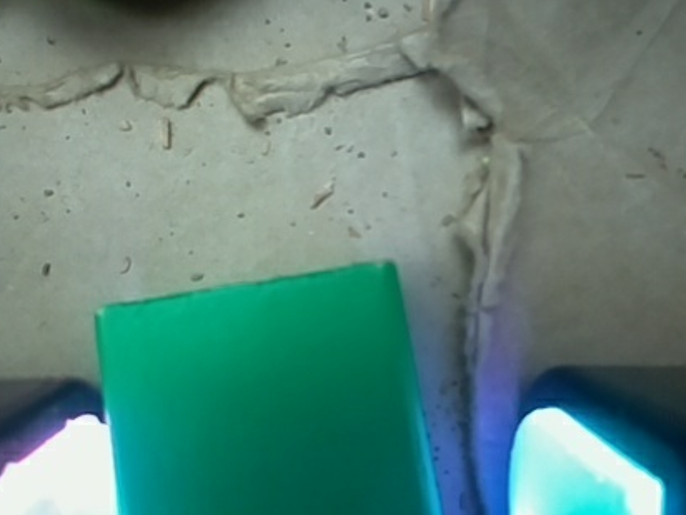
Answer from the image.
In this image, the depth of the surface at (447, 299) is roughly 7 centimeters.
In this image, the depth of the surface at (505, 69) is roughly 7 centimeters.
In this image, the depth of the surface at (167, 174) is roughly 7 centimeters.
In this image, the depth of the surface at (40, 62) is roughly 7 centimeters.
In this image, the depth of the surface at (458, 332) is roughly 7 centimeters.
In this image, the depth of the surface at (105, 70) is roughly 7 centimeters.
